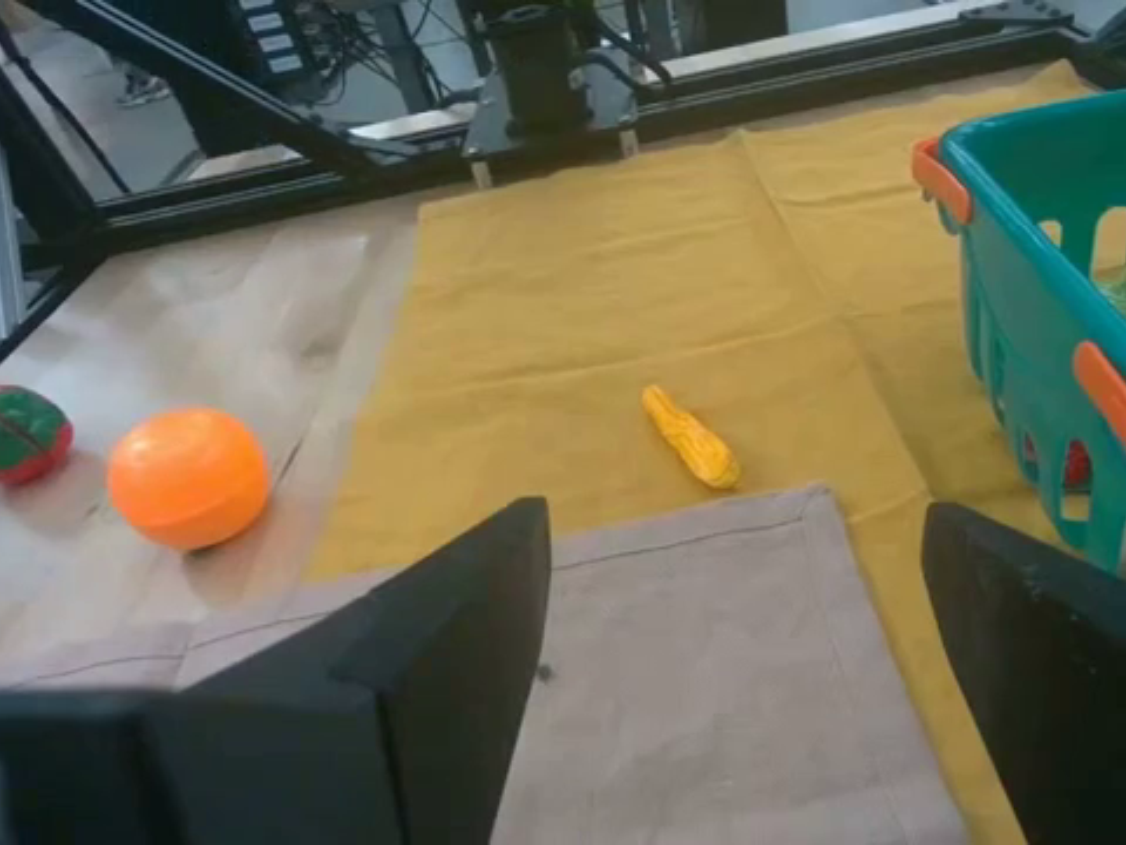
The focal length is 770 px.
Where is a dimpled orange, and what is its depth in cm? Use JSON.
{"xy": [188, 477], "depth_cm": 28.0}
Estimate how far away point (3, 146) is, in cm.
50.1
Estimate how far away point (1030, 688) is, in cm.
8.2
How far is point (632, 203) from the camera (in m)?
0.467
